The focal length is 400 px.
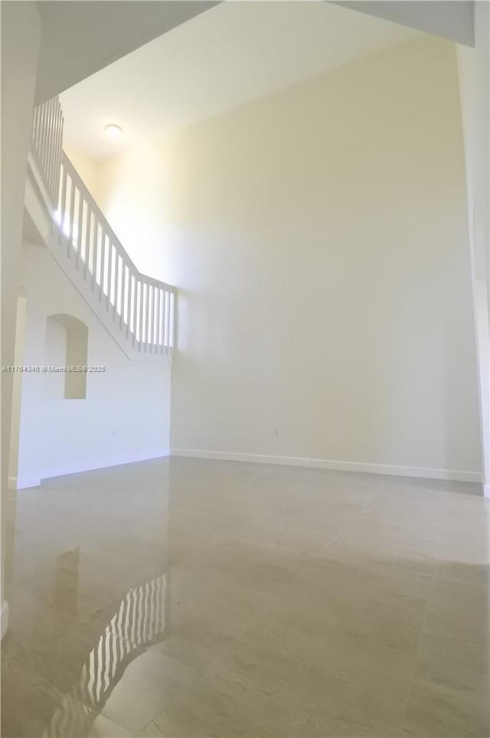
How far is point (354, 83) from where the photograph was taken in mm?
5133

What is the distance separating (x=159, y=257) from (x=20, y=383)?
3.26 meters

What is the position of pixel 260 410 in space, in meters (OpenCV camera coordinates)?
(0.21, 0.55, 5.32)

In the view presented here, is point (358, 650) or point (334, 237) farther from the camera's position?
point (334, 237)

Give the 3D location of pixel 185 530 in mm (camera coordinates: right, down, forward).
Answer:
(-372, 1011, 2527)

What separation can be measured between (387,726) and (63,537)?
6.53 feet

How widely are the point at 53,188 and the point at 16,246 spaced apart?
3026mm

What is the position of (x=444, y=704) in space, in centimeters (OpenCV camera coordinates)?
(54, 91, 109)

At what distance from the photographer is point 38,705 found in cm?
107

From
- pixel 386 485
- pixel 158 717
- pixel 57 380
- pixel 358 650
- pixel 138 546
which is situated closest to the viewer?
pixel 158 717

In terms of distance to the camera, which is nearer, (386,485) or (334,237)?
(386,485)

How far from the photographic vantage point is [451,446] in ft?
14.1

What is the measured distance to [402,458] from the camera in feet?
14.8

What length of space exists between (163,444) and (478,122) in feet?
16.3

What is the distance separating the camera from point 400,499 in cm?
339

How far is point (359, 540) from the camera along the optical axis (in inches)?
93.3

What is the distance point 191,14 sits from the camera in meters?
1.81

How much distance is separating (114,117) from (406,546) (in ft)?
22.8

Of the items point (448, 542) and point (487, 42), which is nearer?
point (487, 42)

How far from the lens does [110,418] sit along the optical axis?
486 centimetres

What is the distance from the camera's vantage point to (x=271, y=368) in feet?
17.4

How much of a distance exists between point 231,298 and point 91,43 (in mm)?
3900

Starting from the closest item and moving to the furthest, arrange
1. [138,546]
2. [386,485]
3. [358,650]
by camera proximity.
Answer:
[358,650] → [138,546] → [386,485]
